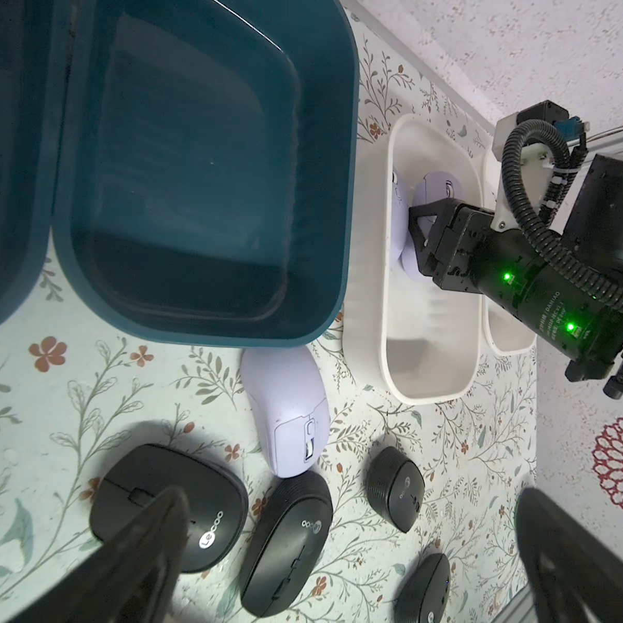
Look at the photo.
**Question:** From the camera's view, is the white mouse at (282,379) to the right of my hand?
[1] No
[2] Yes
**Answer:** 1

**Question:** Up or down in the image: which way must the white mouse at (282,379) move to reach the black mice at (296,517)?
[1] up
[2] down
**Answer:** 2

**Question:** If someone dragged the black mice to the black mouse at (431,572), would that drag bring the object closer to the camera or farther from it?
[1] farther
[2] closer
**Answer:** 1

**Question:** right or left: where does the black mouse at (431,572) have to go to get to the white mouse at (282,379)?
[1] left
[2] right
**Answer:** 1

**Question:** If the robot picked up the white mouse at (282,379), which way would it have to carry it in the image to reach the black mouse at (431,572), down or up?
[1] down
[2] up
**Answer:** 1

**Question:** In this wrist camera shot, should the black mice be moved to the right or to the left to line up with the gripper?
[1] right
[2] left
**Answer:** 1

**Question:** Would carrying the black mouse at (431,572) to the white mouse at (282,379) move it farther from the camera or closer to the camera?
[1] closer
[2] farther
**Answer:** 1

